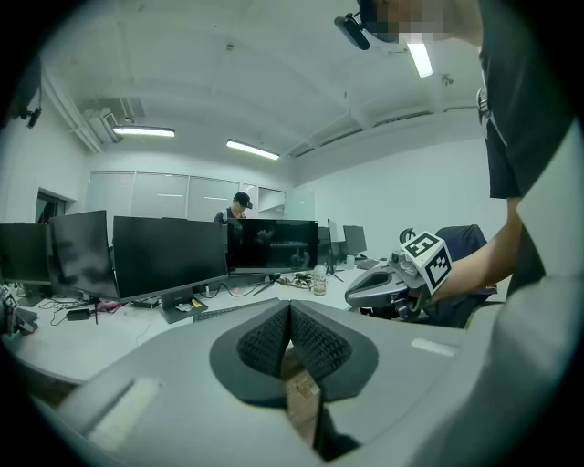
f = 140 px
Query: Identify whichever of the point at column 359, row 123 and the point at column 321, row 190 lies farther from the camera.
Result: point at column 321, row 190
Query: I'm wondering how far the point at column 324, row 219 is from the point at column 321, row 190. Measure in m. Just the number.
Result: 0.78
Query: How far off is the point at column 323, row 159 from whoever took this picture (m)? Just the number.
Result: 3.44
